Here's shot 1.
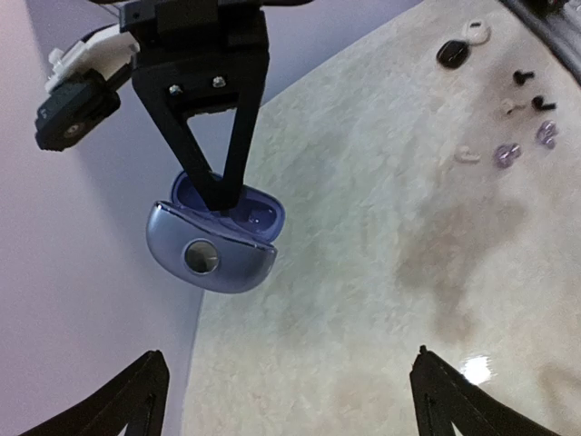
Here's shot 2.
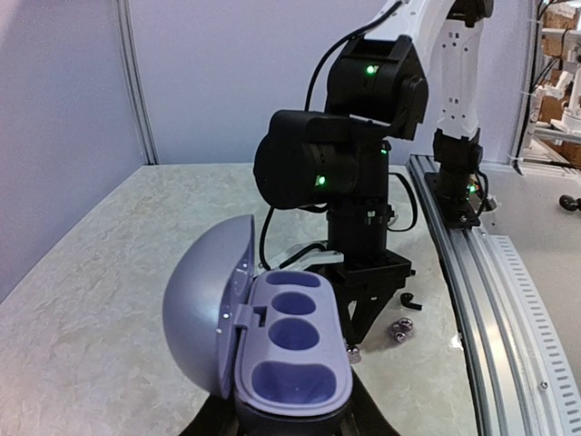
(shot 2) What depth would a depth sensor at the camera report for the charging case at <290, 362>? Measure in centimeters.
approximately 6.5 centimetres
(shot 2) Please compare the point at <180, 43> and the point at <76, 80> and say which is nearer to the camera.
the point at <76, 80>
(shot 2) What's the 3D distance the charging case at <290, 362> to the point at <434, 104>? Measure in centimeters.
approximately 74.9 centimetres
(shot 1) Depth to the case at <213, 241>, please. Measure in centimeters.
approximately 13.1 centimetres
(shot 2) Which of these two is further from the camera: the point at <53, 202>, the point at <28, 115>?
the point at <53, 202>
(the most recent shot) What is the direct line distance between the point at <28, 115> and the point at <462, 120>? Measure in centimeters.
approximately 78.0 centimetres
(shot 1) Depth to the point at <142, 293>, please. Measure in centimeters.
approximately 53.8 centimetres
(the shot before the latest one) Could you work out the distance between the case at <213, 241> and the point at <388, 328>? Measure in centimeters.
approximately 24.8 centimetres
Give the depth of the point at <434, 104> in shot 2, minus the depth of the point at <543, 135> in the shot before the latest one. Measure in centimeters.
40.8 centimetres
